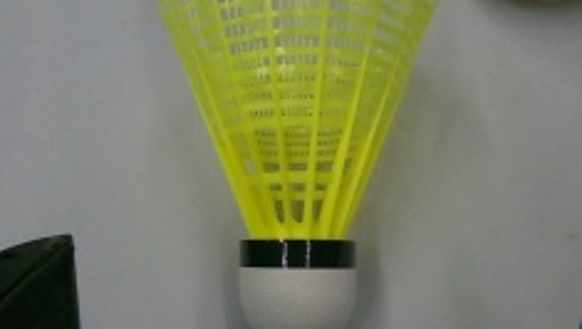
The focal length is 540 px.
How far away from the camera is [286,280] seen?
10.9 cm

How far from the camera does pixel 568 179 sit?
139 millimetres

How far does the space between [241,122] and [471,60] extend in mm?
80

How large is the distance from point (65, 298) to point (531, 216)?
0.361 feet

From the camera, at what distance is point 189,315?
13.4cm

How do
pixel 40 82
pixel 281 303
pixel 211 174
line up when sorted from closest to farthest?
pixel 281 303, pixel 211 174, pixel 40 82

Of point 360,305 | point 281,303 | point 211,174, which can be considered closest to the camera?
point 281,303

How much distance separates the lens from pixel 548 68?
0.15m

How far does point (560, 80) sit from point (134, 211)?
12.3 cm

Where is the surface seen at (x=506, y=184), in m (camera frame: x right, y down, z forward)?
(0.055, 0.005, 0.140)

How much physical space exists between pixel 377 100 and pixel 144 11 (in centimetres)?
10.1

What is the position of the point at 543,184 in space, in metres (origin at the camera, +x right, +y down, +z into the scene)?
(0.064, 0.005, 0.139)

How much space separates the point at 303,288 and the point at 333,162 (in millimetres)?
27

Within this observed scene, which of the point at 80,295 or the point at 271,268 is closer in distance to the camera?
the point at 271,268

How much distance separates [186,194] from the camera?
150 mm

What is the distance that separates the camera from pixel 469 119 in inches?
5.92

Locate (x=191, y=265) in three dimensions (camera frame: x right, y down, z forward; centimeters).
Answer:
(-2.6, 2.7, 14.0)

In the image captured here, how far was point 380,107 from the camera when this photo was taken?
0.382ft

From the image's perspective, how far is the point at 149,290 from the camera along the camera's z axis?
0.453 feet

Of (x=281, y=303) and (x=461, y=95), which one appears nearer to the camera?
(x=281, y=303)

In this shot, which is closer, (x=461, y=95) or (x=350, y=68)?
(x=350, y=68)

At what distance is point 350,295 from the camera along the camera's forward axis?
11.3 cm

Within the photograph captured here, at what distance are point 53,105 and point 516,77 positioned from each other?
0.14 meters
